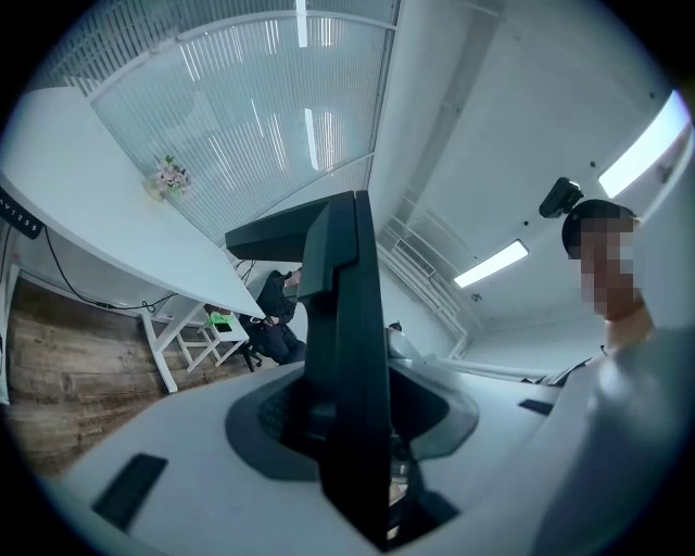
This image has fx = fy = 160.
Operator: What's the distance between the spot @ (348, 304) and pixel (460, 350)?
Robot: 3.60m
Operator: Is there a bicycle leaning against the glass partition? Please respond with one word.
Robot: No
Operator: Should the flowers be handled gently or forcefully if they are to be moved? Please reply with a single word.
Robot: Gently
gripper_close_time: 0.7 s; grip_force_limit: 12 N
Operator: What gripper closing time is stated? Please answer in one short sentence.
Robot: The stated gripper closing time is 0.7 s.
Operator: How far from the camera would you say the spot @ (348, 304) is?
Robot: 0.09m
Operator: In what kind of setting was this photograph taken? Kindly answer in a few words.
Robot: An indoor office-like room
